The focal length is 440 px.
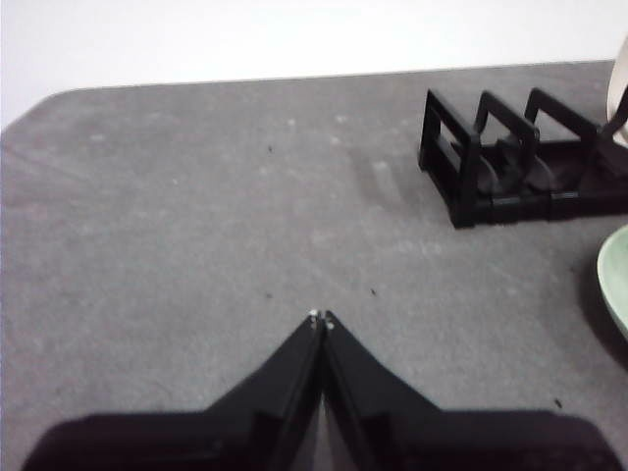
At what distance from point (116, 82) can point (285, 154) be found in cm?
39.2

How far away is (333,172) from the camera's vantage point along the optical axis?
0.460 metres

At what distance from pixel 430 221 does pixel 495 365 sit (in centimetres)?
15.2

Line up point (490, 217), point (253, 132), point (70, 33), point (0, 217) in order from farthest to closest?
1. point (70, 33)
2. point (253, 132)
3. point (0, 217)
4. point (490, 217)

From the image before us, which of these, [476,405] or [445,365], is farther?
[445,365]

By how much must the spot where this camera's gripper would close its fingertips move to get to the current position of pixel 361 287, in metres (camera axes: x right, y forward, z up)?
(0.029, 0.183, -0.010)

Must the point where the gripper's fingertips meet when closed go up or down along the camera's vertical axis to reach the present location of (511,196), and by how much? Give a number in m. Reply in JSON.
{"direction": "up", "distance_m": 0.059}

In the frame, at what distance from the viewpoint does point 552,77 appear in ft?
2.291

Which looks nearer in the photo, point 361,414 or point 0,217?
point 361,414

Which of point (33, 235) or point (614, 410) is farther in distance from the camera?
point (33, 235)

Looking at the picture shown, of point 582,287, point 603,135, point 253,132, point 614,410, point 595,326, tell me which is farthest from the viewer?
point 253,132

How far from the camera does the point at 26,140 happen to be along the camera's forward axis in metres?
0.551

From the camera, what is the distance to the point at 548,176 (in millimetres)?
382

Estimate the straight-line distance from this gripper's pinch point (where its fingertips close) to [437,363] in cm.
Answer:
15.3

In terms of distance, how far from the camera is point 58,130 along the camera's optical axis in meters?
0.572

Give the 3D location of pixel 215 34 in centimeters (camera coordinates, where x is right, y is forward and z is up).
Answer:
(-16.4, 69.2, 31.2)

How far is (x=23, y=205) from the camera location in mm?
421

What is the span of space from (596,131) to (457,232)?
12.7 centimetres

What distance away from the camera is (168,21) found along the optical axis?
675 millimetres

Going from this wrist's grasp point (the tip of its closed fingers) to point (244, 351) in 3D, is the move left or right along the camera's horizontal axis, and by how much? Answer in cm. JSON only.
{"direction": "left", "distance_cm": 4.6}

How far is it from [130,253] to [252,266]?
0.101 meters

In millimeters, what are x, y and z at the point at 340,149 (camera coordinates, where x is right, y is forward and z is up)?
(22, 502, 98)

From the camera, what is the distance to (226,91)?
2.247ft

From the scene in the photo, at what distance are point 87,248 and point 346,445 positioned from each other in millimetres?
339

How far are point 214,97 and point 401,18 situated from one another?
323 mm

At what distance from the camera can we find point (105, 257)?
352mm

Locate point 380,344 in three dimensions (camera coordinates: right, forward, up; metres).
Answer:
(0.036, 0.274, -0.067)
